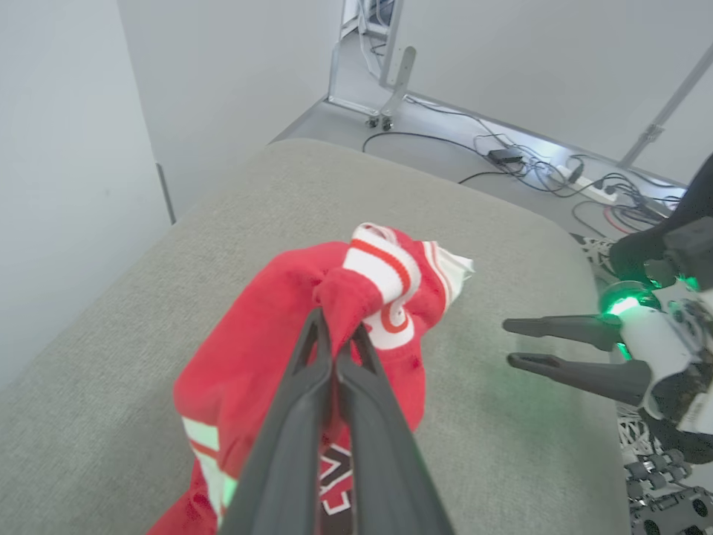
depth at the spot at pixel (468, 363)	36.2 cm
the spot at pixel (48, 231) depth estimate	38.3 cm
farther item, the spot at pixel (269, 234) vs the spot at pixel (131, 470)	The spot at pixel (269, 234)
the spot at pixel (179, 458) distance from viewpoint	24.8 cm
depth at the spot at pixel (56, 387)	26.5 cm
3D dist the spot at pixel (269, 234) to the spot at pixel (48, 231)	24.4 cm
